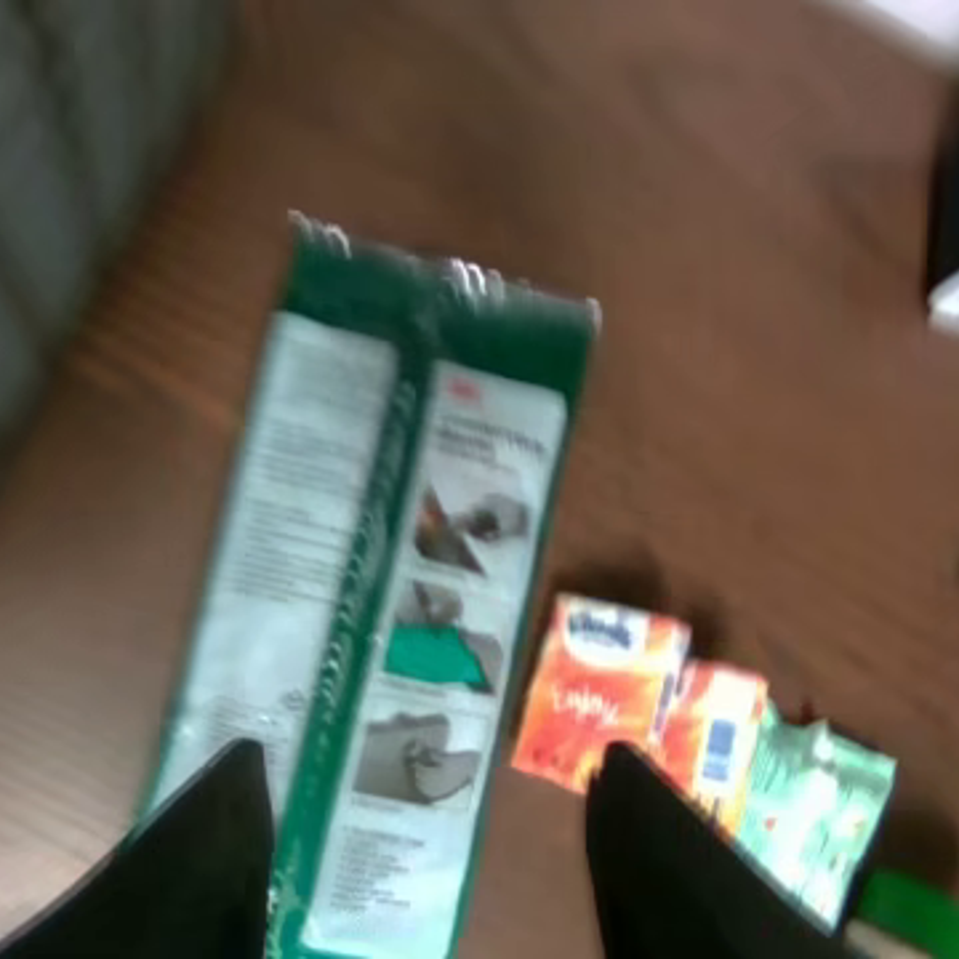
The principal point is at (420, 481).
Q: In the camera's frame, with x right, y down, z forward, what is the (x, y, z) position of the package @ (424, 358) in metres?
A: [0.001, -0.054, 0.378]
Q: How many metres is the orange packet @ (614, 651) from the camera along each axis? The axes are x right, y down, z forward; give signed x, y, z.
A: [0.079, 0.070, 0.355]
